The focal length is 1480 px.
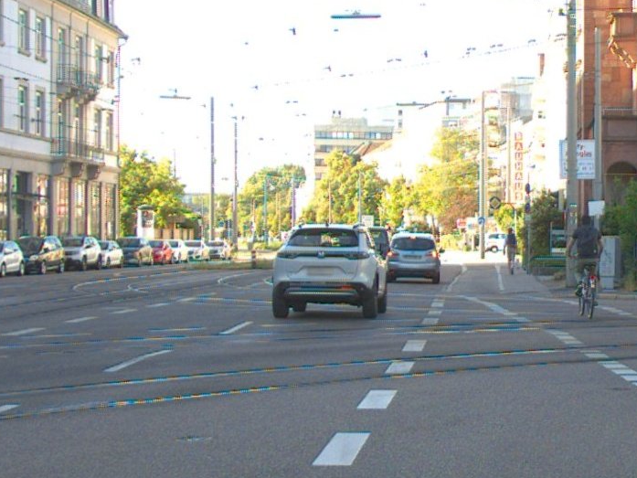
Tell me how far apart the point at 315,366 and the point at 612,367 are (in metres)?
3.37

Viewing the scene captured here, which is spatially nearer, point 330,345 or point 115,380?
point 115,380

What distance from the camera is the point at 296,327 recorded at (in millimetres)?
23931

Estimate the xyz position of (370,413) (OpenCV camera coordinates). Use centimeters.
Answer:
(43, 136, 1208)

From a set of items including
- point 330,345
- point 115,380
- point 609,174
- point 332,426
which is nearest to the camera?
point 332,426

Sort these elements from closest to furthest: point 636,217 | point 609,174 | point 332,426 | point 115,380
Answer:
point 332,426, point 115,380, point 636,217, point 609,174

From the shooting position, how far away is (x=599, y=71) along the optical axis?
6001 centimetres

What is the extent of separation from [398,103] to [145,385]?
65.6 m

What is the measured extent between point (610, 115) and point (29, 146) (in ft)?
105

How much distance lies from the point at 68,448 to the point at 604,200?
39.4 m

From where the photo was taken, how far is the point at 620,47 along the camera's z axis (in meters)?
56.5

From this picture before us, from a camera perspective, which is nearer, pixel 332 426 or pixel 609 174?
pixel 332 426

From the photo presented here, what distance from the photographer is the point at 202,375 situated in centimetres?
1587

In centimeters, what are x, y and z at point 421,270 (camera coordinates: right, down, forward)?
(343, 100, 4929)

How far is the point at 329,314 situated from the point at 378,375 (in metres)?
12.3

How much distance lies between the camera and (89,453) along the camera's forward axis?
402 inches

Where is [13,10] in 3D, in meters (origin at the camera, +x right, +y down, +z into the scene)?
(-14.79, -10.69, 75.48)

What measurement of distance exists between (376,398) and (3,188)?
62.9 metres

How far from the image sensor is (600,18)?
6008cm

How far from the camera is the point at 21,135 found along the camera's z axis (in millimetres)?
77143

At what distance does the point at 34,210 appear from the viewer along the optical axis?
3082 inches

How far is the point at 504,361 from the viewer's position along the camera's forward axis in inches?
670
